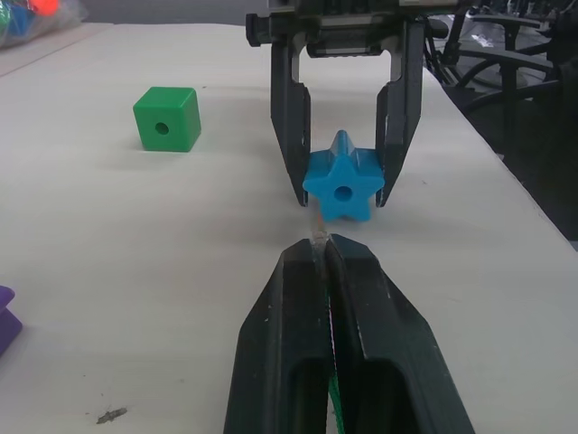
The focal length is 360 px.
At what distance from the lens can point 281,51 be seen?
14.9cm

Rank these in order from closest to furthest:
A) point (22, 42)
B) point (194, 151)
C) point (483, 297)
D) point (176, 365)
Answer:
point (176, 365), point (483, 297), point (194, 151), point (22, 42)

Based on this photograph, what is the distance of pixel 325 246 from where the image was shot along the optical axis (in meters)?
0.093

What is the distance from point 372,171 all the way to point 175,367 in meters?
0.102

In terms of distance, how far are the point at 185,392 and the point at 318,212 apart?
0.094 metres

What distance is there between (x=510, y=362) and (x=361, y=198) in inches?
3.02

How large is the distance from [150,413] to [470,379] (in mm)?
94

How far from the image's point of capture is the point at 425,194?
18.0 cm

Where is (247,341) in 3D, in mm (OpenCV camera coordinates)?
(-8, 23, 65)

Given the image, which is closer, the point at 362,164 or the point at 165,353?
the point at 165,353

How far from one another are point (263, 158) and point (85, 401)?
0.476 feet

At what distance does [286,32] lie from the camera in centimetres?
14.6

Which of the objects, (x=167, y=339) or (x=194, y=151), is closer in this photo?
(x=167, y=339)

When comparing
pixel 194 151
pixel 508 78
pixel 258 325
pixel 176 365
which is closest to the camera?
pixel 258 325

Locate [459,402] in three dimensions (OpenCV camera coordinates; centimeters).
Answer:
(2.6, 2.9, 5.4)

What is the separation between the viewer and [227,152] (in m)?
0.214

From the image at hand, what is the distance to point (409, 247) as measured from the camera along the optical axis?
0.490 feet

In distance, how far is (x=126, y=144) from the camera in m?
0.220

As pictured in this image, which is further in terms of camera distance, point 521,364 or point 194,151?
point 194,151

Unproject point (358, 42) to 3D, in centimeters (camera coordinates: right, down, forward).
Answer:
(3.2, -7.8, 16.0)

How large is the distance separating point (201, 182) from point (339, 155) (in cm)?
8.1

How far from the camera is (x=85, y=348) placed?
0.368ft

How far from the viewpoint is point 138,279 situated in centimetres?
13.4
